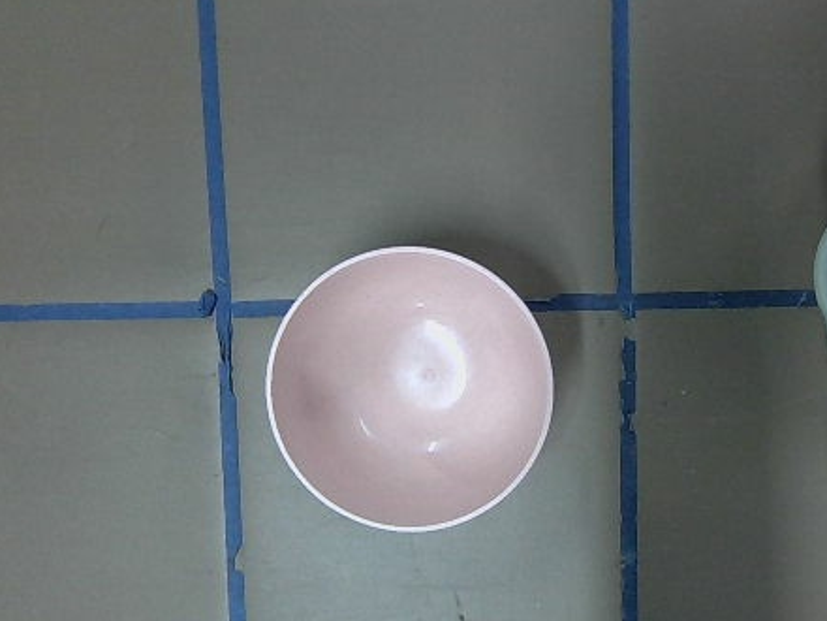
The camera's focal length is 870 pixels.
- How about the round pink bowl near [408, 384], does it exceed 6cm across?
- Yes
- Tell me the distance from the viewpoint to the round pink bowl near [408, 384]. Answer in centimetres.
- 51.5cm
